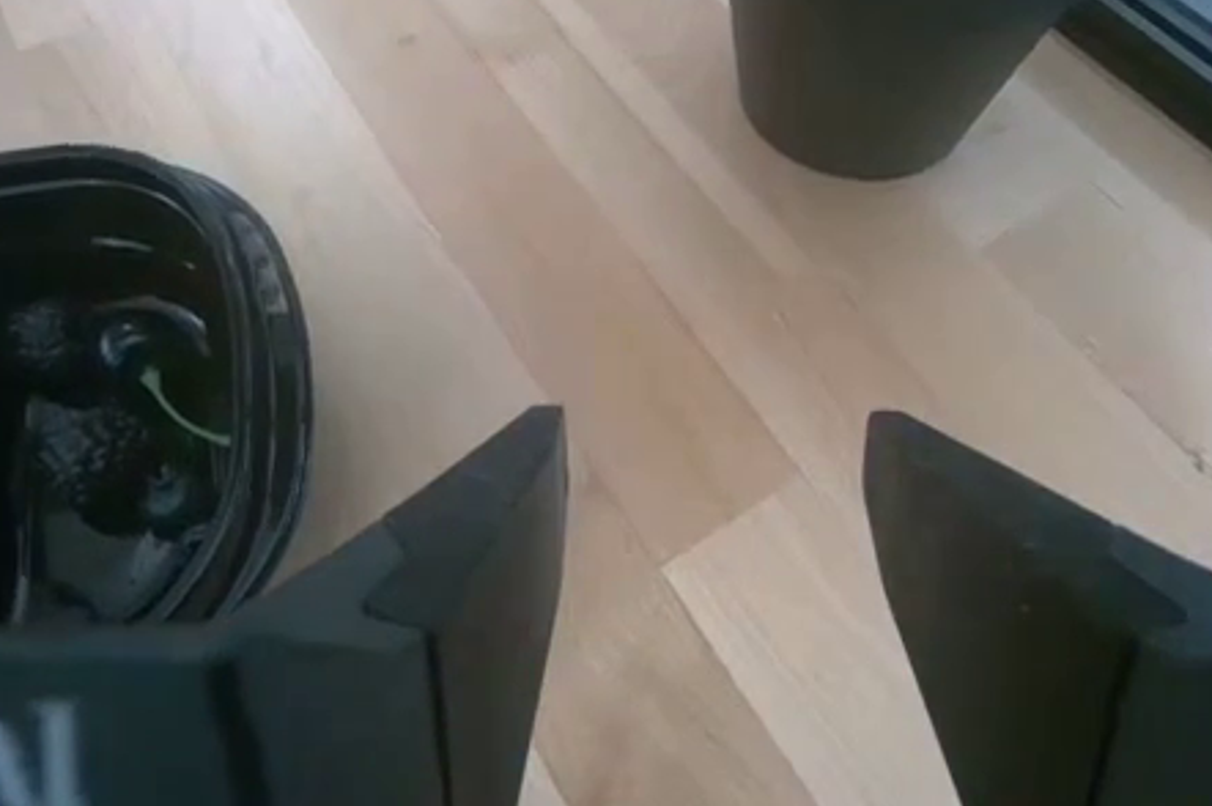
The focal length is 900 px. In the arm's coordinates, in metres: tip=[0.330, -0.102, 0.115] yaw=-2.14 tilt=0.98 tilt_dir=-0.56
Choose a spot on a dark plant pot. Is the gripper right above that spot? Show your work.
Dark plant pot: at (887, 34)
Spot straight below the gripper: (690, 709)
Offset right in the image ≈ 0.052 m
Offset up in the image ≈ 0.149 m
Image right, in the arm's axes = (cos(yaw), sin(yaw)) = (cos(-2.14), sin(-2.14)) = (-0.539, -0.842)
Image up, in the arm's axes = (-sin(yaw), cos(yaw)) = (0.842, -0.539)
Move = offset right × image right + offset up × image up = 0.052 × (-0.539, -0.842) + 0.149 × (0.842, -0.539) = (0.097, -0.124) m
Goal = tip + move = (0.330, -0.102) + (0.097, -0.124) = (0.427, -0.226) m
Length of the move = √(0.097² + (-0.124)²) = 0.157 m
Lined up (within 0.02 m)? 0.157 ≥ 0.02, so no
